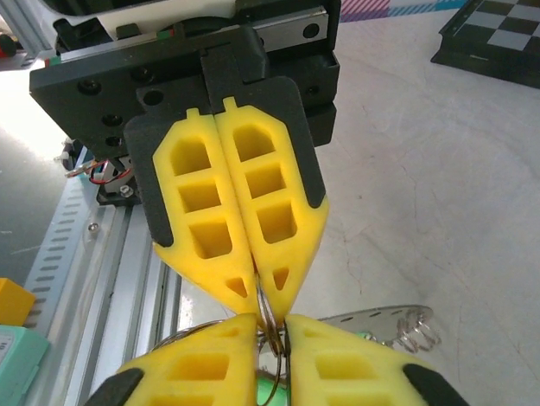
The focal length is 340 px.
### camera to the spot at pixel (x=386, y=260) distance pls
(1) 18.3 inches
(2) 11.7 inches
2

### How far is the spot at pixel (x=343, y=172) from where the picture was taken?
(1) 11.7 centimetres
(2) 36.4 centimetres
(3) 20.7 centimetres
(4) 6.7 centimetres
2

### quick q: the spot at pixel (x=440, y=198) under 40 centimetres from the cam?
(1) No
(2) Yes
2

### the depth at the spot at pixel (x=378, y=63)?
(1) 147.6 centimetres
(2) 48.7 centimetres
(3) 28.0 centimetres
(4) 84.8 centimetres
2

